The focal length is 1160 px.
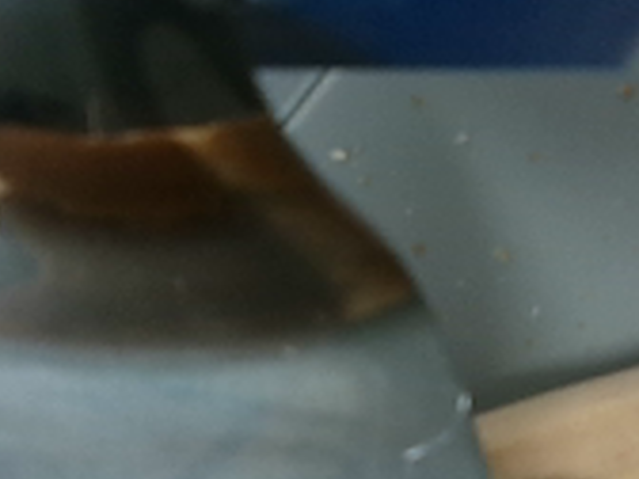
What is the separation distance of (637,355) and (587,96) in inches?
1.17

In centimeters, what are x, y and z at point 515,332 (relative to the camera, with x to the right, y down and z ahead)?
(2.2, 1.0, 13.0)

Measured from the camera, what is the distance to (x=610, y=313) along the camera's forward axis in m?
0.130

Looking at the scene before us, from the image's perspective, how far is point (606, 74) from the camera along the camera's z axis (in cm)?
12.9

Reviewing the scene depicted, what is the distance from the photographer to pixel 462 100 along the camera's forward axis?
12.8 cm

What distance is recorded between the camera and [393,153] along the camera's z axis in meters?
0.128

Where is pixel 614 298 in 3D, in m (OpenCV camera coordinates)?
(0.033, 0.007, 0.130)

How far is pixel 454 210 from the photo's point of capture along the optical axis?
0.422 ft

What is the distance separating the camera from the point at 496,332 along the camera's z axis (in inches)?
5.10

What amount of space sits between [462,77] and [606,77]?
1.6 cm

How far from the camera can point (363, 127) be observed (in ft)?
0.418

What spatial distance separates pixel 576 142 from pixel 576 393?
29 mm

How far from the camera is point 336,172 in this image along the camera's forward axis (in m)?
0.128

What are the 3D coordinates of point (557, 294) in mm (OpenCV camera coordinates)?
(27, 6, 130)

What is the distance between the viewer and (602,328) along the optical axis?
0.130 m
